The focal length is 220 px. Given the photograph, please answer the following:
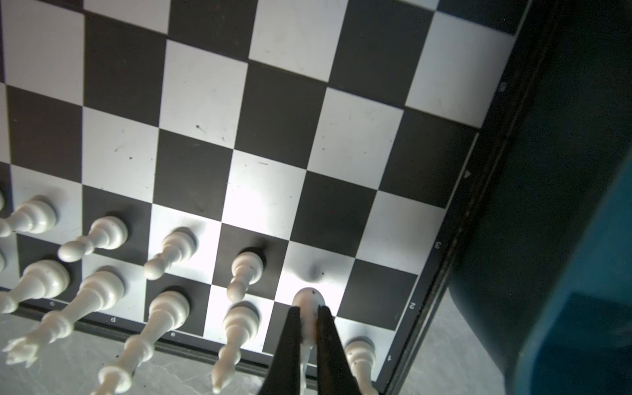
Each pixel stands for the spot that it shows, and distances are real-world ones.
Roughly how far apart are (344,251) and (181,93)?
0.344ft

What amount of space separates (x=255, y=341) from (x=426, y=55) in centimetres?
16.3

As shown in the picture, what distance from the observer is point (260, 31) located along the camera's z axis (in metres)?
0.094

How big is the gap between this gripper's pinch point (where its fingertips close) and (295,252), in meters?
0.031

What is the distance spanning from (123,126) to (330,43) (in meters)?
0.101

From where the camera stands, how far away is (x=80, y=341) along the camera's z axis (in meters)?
0.161

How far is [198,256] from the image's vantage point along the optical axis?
0.118 metres

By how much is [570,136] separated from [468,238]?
5.3cm

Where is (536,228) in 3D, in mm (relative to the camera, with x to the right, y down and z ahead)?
(83, 13, 81)

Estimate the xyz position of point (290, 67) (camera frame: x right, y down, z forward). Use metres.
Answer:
(-0.008, -0.050, 0.097)

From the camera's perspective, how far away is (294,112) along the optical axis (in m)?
0.101

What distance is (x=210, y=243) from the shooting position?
116mm

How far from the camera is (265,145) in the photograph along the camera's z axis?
104 millimetres

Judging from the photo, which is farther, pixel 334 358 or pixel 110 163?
pixel 110 163

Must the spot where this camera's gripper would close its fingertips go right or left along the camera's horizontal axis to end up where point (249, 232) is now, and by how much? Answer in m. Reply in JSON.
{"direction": "left", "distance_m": 0.029}

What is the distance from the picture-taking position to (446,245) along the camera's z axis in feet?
0.372

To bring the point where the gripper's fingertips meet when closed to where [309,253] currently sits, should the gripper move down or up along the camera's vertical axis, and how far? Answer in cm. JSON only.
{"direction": "up", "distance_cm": 2.0}

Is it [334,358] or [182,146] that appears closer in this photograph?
[334,358]

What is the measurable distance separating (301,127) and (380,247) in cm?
6.9

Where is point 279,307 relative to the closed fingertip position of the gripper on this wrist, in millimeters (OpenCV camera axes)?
(-15, 10, 30)

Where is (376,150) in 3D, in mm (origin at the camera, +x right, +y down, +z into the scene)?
(31, -18, 104)

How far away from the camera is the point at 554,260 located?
0.221 feet

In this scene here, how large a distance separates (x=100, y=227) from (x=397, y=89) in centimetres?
15.2

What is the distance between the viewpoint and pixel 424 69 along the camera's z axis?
0.314ft
